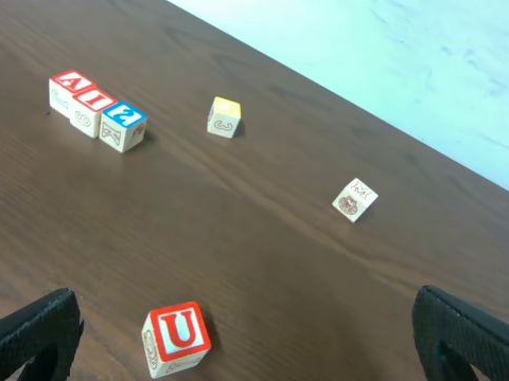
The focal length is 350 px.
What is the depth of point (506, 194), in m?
0.560
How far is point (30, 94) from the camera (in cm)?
32.9
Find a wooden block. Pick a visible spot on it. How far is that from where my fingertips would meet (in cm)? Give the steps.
Where the fingertips would meet: pixel (240, 315), depth ≈ 9.5 cm
Wooden block: pixel (226, 109), depth ≈ 37.7 cm
Forward = object depth - fingertip depth = 37.7 - 9.5 = 28.2 cm
Right of the fingertips ≈ -1.5 cm
Down from the fingertips ≈ -12.2 cm
Total distance = √(forward² + right² + down²) = √(28.2² + (-1.5)² + (-12.2)²) = 30.8 cm
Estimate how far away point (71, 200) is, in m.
0.265
